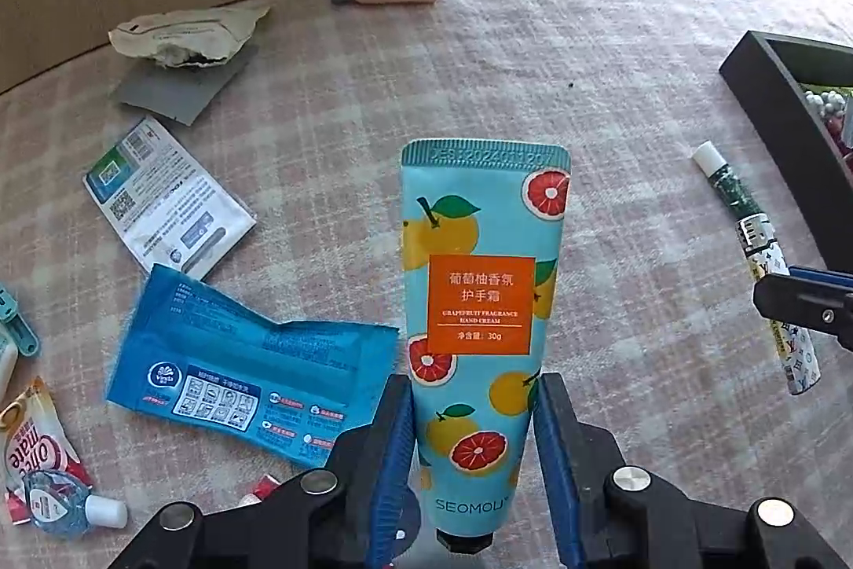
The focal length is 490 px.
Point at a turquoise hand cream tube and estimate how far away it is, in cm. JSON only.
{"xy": [481, 206], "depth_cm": 9.5}
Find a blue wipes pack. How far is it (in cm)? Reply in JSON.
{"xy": [198, 358], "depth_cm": 19.5}
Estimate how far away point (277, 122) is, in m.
0.259
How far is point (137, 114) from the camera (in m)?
0.248
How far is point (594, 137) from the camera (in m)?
0.292
